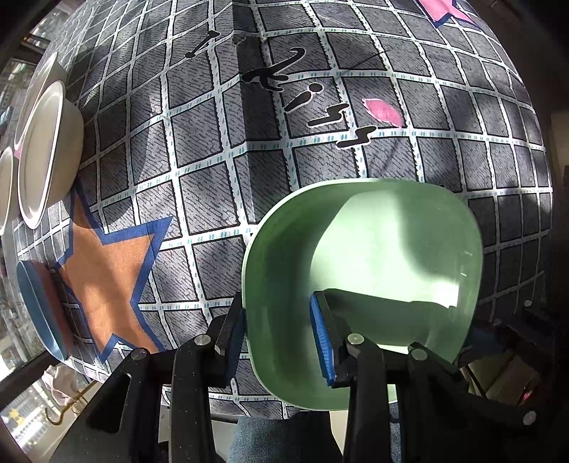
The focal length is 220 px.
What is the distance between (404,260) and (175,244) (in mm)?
125

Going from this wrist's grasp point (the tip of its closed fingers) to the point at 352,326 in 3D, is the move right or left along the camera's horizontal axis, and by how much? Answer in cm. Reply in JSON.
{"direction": "right", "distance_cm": 4.1}

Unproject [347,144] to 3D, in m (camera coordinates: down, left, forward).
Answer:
(-0.048, -0.034, 0.097)

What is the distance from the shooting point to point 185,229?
11.1cm

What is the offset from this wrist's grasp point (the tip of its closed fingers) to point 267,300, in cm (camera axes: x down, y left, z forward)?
(-0.6, 0.6, -2.4)

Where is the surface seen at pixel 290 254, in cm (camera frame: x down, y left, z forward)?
(0.6, -0.5, 10.7)

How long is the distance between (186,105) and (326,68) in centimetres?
8.1

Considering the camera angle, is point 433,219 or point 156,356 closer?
point 156,356

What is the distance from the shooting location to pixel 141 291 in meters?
0.121

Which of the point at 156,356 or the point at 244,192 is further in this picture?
the point at 244,192

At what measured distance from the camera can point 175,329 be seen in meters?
0.122

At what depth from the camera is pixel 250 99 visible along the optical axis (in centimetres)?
9.6

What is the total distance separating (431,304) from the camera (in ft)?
0.330

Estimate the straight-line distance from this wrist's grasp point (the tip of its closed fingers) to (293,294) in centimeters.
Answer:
2.2

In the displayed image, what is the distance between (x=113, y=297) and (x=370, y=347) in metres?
0.164

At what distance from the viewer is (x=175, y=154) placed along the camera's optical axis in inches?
4.13

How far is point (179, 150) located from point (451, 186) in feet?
0.509

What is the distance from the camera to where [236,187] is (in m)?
0.106

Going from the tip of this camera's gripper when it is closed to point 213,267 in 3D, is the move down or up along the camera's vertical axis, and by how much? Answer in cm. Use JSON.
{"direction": "up", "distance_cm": 2.1}

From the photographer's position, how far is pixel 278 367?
10.5 cm

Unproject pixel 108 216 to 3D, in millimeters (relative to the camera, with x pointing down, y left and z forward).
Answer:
(-17, 115, 114)

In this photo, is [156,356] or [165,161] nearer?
[156,356]

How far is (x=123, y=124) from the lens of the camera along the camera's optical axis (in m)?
0.103

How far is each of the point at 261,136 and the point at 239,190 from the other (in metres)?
0.030

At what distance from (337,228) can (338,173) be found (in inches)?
1.06
